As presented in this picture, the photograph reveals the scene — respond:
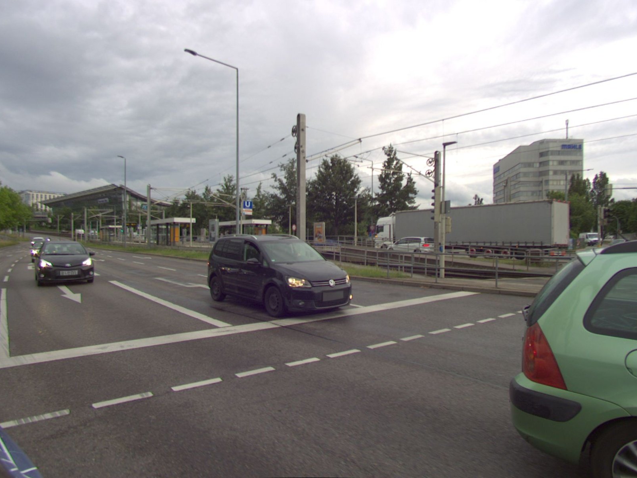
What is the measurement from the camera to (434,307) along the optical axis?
9.08 metres

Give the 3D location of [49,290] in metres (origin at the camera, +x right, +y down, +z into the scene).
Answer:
(-8.56, 1.60, 12.49)

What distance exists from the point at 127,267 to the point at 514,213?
2570 cm

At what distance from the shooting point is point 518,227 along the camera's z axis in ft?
92.4

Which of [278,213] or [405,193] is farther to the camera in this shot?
[278,213]

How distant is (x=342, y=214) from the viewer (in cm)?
5512

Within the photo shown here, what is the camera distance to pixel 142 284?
1397cm

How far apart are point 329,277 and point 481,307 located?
3679mm

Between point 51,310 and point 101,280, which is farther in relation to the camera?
point 101,280

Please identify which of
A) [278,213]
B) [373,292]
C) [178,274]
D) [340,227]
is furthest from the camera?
[278,213]

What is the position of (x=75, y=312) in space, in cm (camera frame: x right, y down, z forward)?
(-536, 157, 867)

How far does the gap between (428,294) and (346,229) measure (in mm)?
54636

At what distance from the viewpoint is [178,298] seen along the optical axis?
420 inches

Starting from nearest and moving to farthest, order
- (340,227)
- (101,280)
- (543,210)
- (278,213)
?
(101,280) < (543,210) < (340,227) < (278,213)

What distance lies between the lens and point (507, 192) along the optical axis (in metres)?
45.5

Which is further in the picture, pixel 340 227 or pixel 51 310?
pixel 340 227

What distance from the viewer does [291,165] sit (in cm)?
6696

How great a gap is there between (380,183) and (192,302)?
40373mm

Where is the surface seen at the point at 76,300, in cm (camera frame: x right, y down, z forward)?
(-633, 157, 1028)

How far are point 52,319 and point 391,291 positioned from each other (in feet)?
27.3

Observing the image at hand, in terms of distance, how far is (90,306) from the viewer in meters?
9.40

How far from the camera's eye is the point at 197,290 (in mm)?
12218

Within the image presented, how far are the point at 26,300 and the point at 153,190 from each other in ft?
118
